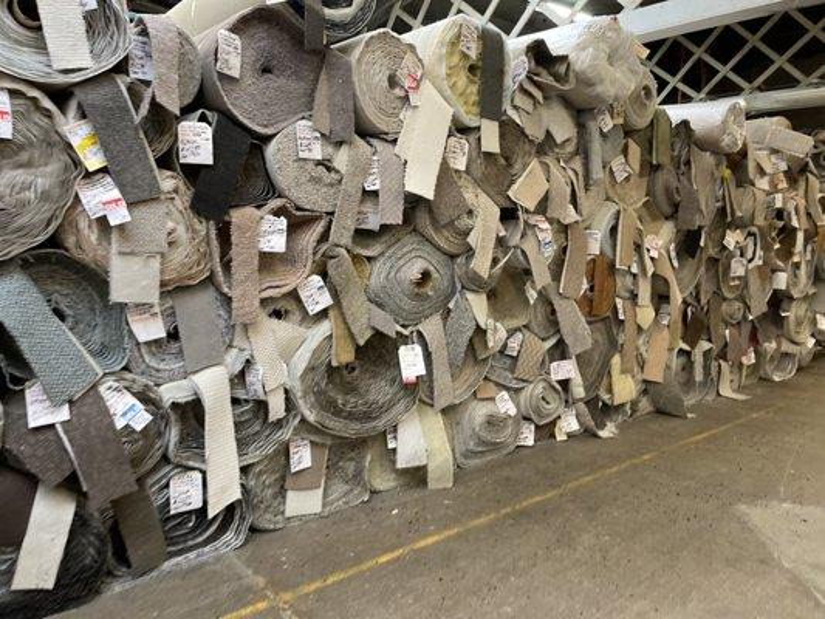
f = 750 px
Width across the carpet roll at (x=177, y=231), please. Round it.
Answer:
0.4m
Give me the depth of the carpet roll at (x=177, y=231). Round it.
Answer:
2.0m
Tell me how wide the gray carpet roll at (x=262, y=70) is. Round it.
Answer:
0.4m
